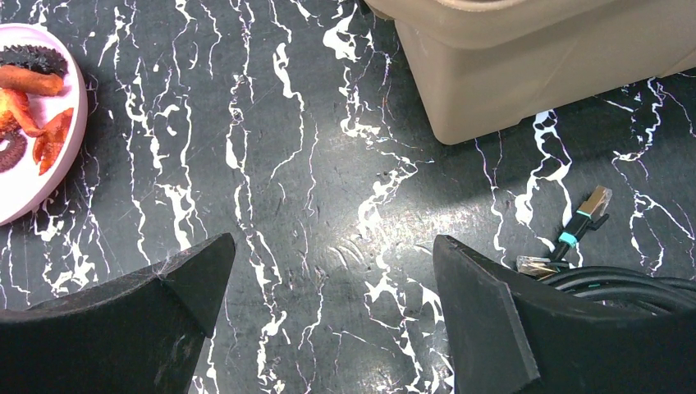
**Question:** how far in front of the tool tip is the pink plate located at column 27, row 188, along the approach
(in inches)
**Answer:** Approximately 5.2 inches.

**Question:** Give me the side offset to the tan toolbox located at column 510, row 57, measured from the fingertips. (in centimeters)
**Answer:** Right 7.7 centimeters.

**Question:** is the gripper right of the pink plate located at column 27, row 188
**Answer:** Yes.

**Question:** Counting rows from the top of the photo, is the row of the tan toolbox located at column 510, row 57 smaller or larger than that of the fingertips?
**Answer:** Smaller.

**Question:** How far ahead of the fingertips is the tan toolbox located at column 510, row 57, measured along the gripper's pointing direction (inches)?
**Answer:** Approximately 2.3 inches.

